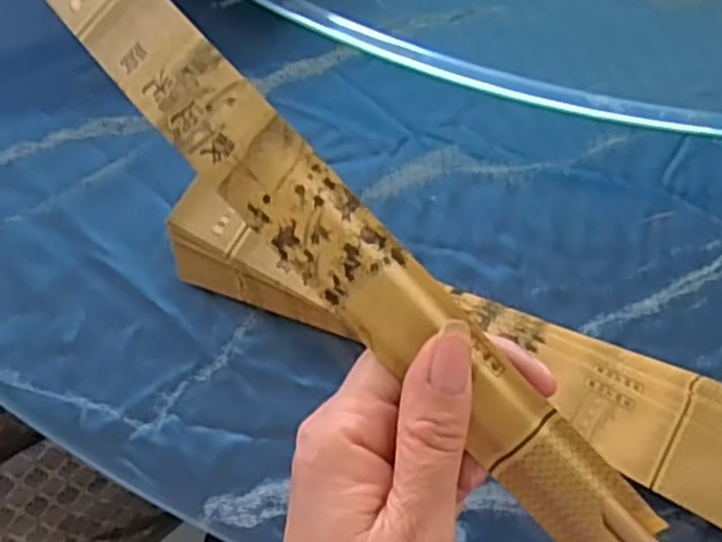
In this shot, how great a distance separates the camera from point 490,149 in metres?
0.350

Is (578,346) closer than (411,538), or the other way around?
(411,538)

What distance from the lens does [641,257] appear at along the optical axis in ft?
1.086

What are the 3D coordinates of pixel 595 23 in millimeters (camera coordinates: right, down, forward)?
(116, -122, 373)

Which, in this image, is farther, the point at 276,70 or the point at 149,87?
the point at 276,70

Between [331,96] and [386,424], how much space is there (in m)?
0.195

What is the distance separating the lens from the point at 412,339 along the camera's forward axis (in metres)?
0.220

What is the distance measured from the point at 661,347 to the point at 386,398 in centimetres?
15.6

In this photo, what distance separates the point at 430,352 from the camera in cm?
21.0

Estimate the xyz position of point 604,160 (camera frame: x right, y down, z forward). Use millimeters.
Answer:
(113, -51, 347)

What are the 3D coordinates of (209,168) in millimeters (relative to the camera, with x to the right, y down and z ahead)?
(-46, -31, 230)

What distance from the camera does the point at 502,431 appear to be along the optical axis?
216mm

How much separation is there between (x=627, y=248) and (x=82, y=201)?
0.246 m

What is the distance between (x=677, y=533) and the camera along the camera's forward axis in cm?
29.4

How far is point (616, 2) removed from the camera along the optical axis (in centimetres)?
37.7

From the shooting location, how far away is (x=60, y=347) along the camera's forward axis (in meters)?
0.322

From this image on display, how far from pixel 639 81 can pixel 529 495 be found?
0.226m

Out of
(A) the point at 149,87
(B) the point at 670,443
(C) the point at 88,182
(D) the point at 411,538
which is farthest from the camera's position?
(C) the point at 88,182

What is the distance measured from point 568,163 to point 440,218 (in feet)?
0.217

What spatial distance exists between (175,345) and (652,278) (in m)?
0.209

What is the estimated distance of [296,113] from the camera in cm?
35.7

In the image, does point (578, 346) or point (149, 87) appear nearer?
point (149, 87)

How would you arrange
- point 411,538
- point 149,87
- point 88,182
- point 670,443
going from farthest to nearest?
1. point 88,182
2. point 670,443
3. point 149,87
4. point 411,538
